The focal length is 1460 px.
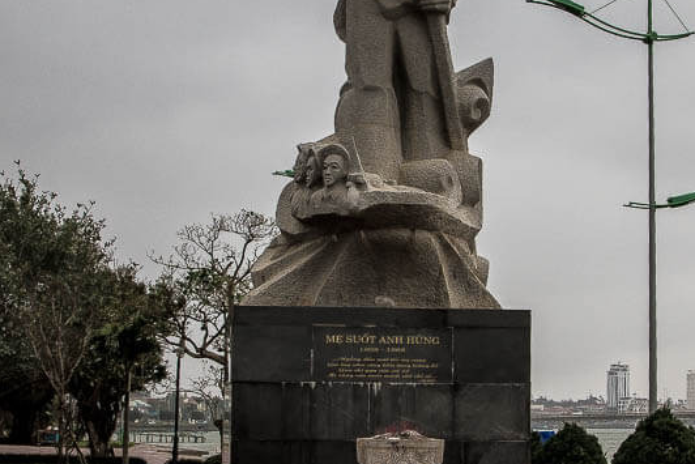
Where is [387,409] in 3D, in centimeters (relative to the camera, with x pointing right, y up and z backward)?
(37, -164, -1359)

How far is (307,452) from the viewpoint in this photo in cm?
1349

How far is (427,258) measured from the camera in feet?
47.2

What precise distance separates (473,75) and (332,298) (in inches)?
125

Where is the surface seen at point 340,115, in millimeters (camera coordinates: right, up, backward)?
(-74, 1226, -15367)

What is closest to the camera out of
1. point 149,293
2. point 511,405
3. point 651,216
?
point 511,405

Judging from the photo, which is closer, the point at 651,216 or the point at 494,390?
the point at 494,390

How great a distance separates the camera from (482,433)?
13617mm

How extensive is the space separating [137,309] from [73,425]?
10208 millimetres

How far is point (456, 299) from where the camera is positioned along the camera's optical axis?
14.3 m

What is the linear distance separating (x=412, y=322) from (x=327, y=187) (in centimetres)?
162

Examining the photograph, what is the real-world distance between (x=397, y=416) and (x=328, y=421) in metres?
0.64

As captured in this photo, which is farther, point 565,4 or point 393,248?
point 565,4

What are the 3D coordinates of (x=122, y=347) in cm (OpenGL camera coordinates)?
(-467, -238, -3080)

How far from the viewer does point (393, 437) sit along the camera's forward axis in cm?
1226

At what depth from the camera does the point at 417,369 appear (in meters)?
13.7

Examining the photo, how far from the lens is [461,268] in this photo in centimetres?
1449

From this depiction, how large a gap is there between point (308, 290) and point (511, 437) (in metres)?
2.50

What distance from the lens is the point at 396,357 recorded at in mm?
13702

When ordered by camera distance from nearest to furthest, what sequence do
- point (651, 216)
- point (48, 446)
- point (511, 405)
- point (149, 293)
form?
1. point (511, 405)
2. point (651, 216)
3. point (149, 293)
4. point (48, 446)

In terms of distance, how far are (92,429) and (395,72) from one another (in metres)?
27.7

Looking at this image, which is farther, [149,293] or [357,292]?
[149,293]

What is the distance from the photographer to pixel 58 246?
3377 centimetres
